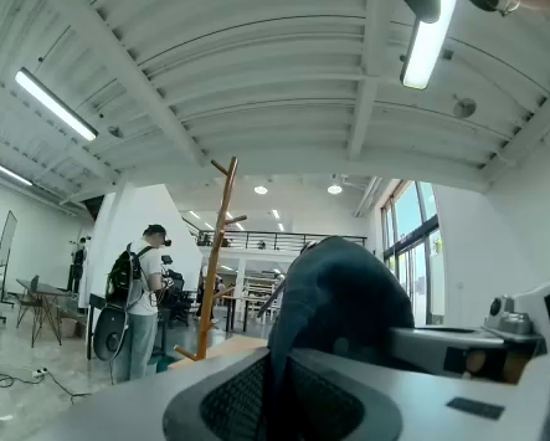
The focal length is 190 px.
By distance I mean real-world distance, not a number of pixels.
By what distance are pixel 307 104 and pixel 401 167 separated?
3.990 feet

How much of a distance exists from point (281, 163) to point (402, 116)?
134.6 cm

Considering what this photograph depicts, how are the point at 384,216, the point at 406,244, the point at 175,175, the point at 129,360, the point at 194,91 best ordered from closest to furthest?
1. the point at 129,360
2. the point at 194,91
3. the point at 175,175
4. the point at 406,244
5. the point at 384,216

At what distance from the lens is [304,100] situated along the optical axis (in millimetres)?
1596

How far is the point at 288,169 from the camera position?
214.9 cm

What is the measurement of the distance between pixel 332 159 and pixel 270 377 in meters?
2.209

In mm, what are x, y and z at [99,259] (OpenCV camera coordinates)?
(-2638, 468, 2168)

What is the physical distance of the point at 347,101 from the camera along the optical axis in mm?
1526

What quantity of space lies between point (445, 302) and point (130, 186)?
539.8 cm

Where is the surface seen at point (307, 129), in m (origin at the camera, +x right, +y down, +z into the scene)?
(0.333, -0.957, 1.912)

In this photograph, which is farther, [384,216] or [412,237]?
[384,216]

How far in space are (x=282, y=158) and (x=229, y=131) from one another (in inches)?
26.39

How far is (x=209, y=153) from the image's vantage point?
2.357m

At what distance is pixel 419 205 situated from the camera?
3485 millimetres

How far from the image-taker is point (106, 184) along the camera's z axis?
2.622 meters

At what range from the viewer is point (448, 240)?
2346 millimetres

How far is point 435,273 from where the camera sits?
2864 mm

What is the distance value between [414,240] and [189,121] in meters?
4.600

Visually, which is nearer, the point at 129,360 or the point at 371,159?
the point at 129,360

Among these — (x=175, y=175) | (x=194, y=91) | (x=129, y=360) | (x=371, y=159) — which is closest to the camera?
(x=129, y=360)

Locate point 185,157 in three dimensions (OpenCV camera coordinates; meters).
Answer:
(-1.179, -0.875, 2.371)

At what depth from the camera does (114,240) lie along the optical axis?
2.371m

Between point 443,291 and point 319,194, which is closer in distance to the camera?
point 443,291
